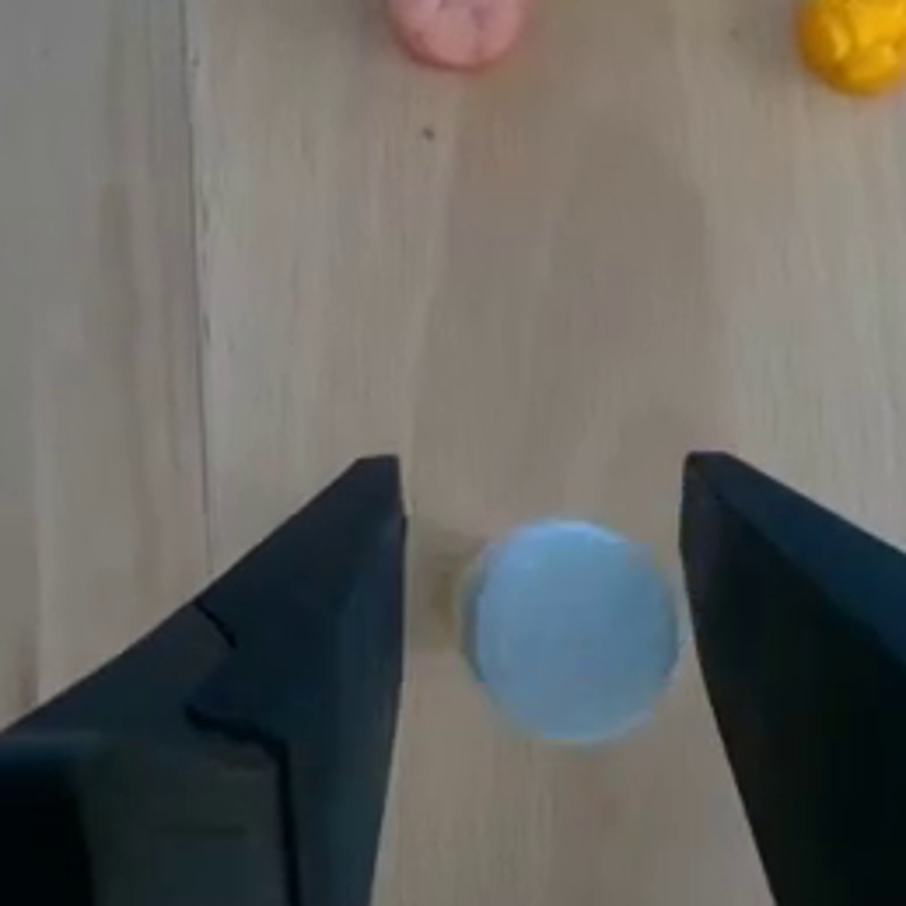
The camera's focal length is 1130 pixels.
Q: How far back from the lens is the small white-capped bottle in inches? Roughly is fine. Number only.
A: 4
